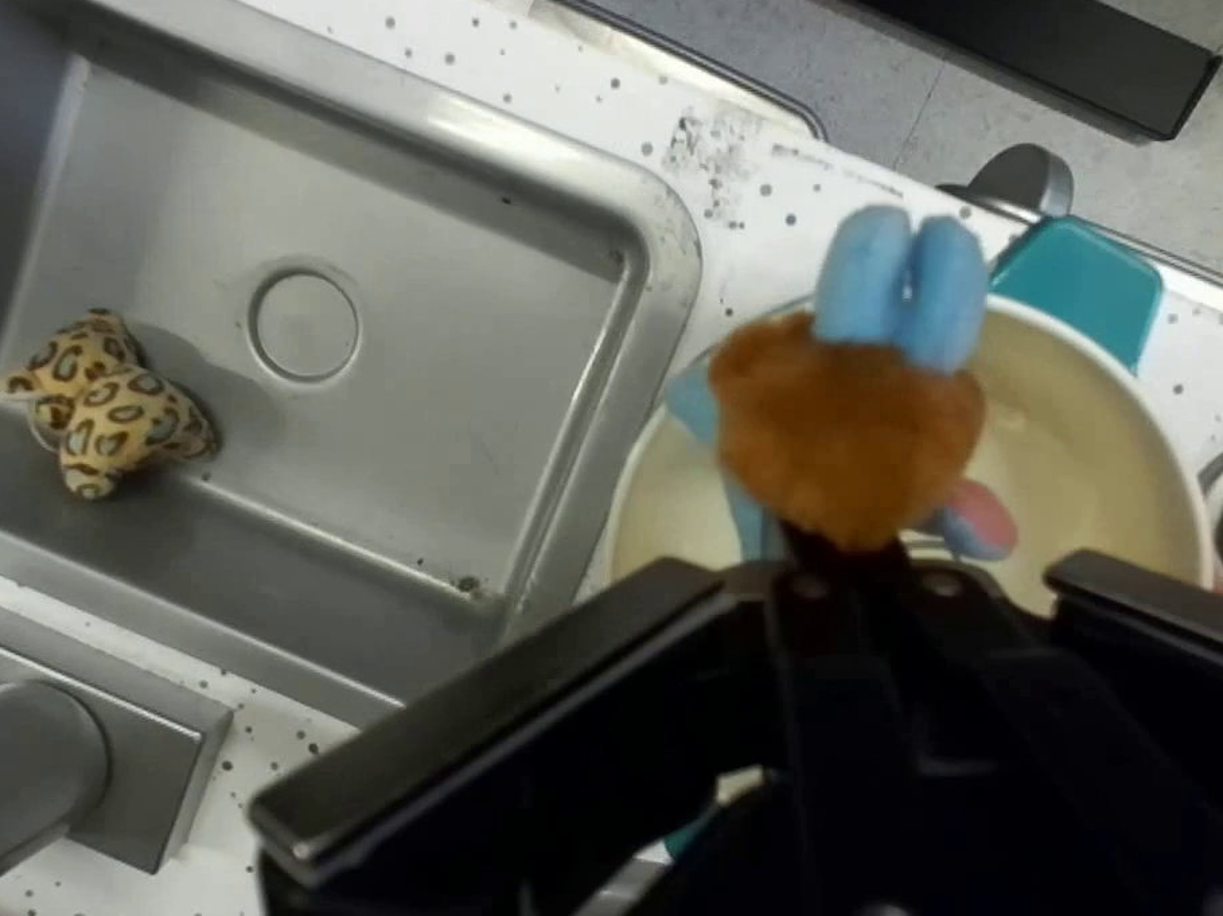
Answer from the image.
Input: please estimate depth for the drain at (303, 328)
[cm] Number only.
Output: 35.6
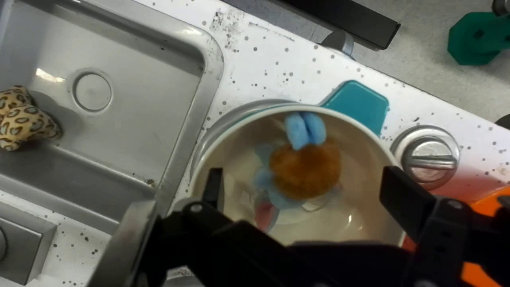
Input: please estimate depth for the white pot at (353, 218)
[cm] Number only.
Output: 19.3
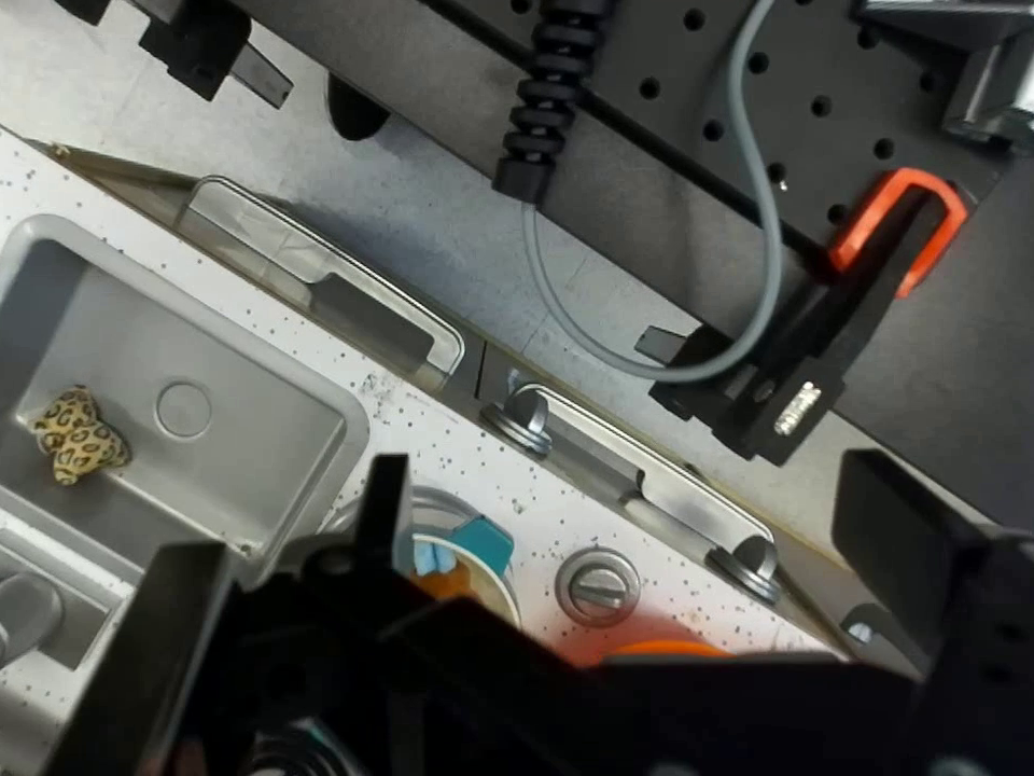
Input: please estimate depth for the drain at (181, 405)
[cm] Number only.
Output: 57.1
